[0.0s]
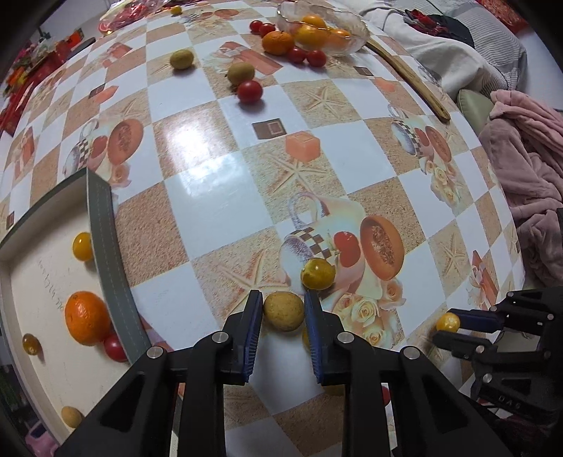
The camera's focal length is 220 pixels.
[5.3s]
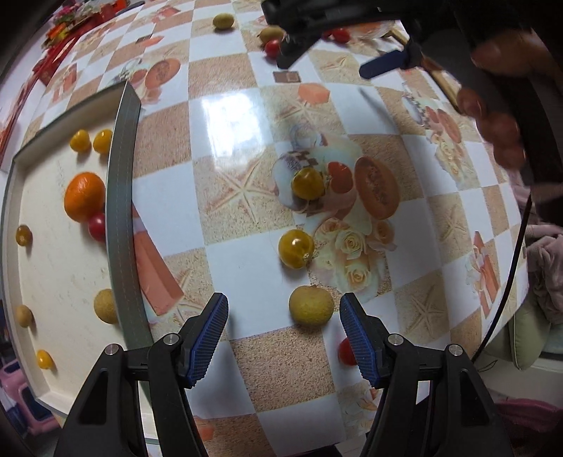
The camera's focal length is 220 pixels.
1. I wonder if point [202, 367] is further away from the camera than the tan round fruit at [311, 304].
no
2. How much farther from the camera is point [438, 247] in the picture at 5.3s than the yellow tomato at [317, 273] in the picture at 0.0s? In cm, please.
3.1 centimeters
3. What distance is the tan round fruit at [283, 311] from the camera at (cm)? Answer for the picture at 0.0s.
about 11.7 centimeters
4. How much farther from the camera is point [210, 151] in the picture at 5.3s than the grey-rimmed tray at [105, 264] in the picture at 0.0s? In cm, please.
4.5 centimeters
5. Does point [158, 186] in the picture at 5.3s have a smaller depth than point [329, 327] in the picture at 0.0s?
no
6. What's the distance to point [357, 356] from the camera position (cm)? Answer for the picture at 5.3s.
about 8.2 centimeters
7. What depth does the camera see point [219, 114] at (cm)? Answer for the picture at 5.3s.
about 15.3 centimeters
